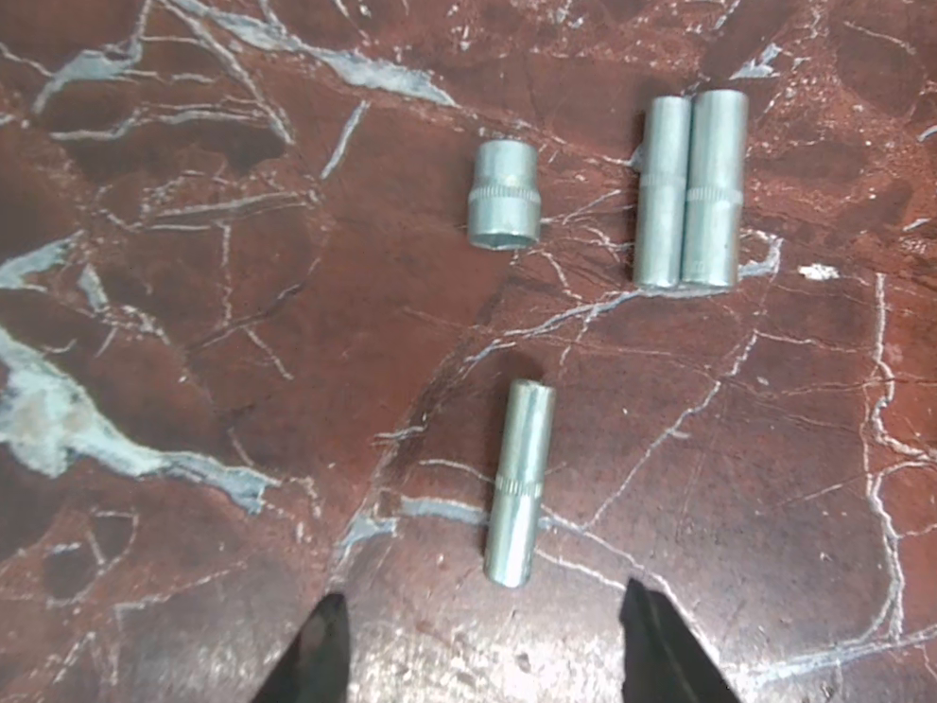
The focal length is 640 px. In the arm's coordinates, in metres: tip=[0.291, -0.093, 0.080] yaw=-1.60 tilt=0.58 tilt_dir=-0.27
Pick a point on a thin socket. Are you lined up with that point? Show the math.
Thin socket: at (516, 485)
Where the gripper would land: (447, 497)
Offset right in the picture ≈ 0.016 m
Offset up in the picture ≈ 0.004 m
Picture right, in the arm's axes = (cos(yaw), sin(yaw)) = (cos(-1.60), sin(-1.60)) = (-0.029, -1.000)
Picture up, in the arm's axes = (-sin(yaw), cos(yaw)) = (1.000, -0.029)
Move = offset right × picture right + offset up × picture up = 0.016 × (-0.029, -1.000) + 0.004 × (1.000, -0.029) = (0.004, -0.016) m
Goal = tip + move = (0.291, -0.093) + (0.004, -0.016) = (0.295, -0.109) m
Length of the move = √(0.004² + (-0.016)²) = 0.016 m
Lined up (within 0.02 m)? 0.016 < 0.02, so yes
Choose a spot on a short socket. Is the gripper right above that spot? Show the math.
Short socket: at (502, 195)
Where the gripper would land: (447, 497)
Offset right in the picture ≈ 0.011 m
Offset up in the picture ≈ 0.070 m
Picture right, in the arm's axes = (cos(yaw), sin(yaw)) = (cos(-1.60), sin(-1.60)) = (-0.029, -1.000)
Picture up, in the arm's axes = (-sin(yaw), cos(yaw)) = (1.000, -0.029)
Move = offset right × picture right + offset up × picture up = 0.011 × (-0.029, -1.000) + 0.070 × (1.000, -0.029) = (0.070, -0.013) m
Goal = tip + move = (0.291, -0.093) + (0.070, -0.013) = (0.361, -0.106) m
Length of the move = √(0.070² + (-0.013)²) = 0.071 m
Lined up (within 0.02 m)? 0.071 ≥ 0.02, so no
